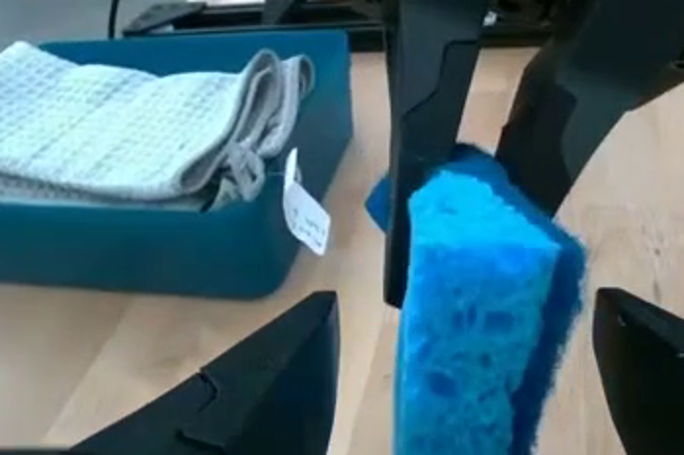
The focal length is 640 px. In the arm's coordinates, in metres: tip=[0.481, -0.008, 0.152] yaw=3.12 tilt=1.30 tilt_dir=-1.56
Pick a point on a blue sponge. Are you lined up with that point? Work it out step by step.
Blue sponge: pixel (497, 270)
Going straight down, the gripper lands at: (461, 310)
Gap right in the image ≈ 0.004 m
Gap up in the image ≈ -0.023 m, after correcting for the viewing angle (in raw pixels, the point is above the landing spot)
Image right, in the arm's axes = (cos(yaw), sin(yaw)) = (cos(3.12), sin(3.12)) = (-1.000, 0.022)
Image up, in the arm's axes = (-sin(yaw), cos(yaw)) = (-0.022, -1.000)
Move = gap right × image right + gap up × image up = 0.004 × (-1.000, 0.022) + (-0.023) × (-0.022, -1.000) = (-0.003, 0.023) m
New position = tip + move = (0.481, -0.008) + (-0.003, 0.023) = (0.478, 0.015) m
Distance to move = √((-0.003)² + 0.023²) = 0.023 m
Lined up (within 0.02 m)? 0.023 ≥ 0.02, so no
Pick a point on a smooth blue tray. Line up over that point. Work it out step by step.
Smooth blue tray: pixel (149, 250)
Going straight down, the gripper lands at: (461, 310)
Gap right in the image ≈ -0.148 m
Gap up in the image ≈ 0.161 m
Image right, in the arm's axes = (cos(yaw), sin(yaw)) = (cos(3.12), sin(3.12)) = (-1.000, 0.022)
Image up, in the arm's axes = (-sin(yaw), cos(yaw)) = (-0.022, -1.000)
Move = gap right × image right + gap up × image up = -0.148 × (-1.000, 0.022) + 0.161 × (-0.022, -1.000) = (0.144, -0.164) m
New position = tip + move = (0.481, -0.008) + (0.144, -0.164) = (0.625, -0.172) m
Distance to move = √(0.144² + (-0.164)²) = 0.218 m
Lined up before the move (within 0.02 m)? 0.218 ≥ 0.02, so no
